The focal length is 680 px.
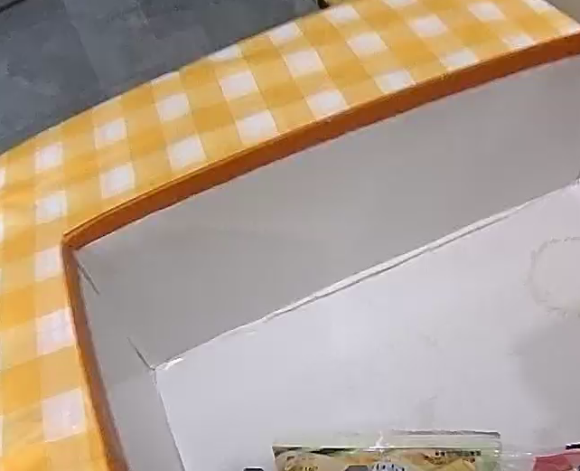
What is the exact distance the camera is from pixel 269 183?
312 mm

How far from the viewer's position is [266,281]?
1.164ft

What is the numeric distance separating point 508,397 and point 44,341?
0.276 metres

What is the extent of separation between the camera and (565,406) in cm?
30.5

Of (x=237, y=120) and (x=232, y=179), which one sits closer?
(x=232, y=179)

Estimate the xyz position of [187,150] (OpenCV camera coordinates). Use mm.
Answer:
(-76, -64, 500)

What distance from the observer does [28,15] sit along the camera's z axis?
1834 mm

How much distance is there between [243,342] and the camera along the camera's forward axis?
367mm

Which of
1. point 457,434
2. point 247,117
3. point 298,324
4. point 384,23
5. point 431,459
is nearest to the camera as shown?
point 431,459

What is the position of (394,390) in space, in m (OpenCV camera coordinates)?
(0.052, 0.077, 0.331)

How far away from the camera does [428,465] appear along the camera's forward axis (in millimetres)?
257

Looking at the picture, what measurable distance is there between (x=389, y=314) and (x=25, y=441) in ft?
0.718

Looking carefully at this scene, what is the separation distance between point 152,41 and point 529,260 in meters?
1.334

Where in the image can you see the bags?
[393,470]

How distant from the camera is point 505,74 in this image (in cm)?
32.0

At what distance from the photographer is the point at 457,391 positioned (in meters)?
0.323

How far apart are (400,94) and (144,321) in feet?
0.557

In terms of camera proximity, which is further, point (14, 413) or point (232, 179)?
point (14, 413)
